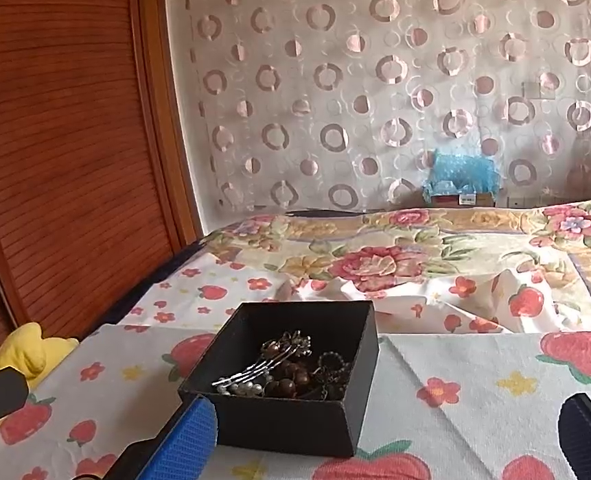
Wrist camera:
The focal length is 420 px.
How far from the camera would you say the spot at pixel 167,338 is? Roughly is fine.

47 centimeters.

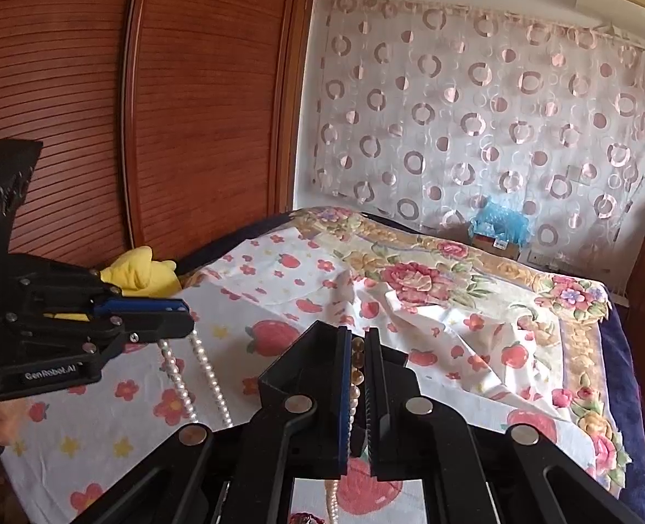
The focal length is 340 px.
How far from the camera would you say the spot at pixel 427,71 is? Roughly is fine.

174 centimeters.

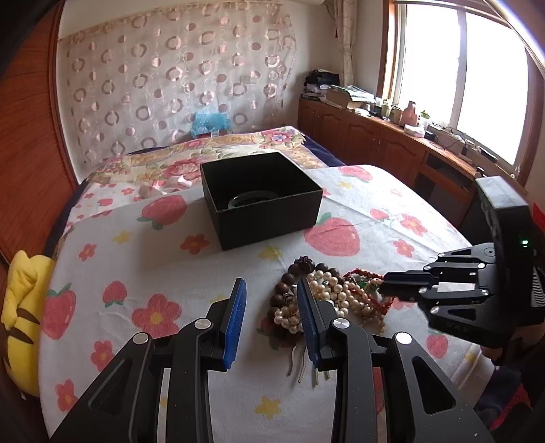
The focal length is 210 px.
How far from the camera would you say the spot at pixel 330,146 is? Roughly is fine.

178 centimeters.

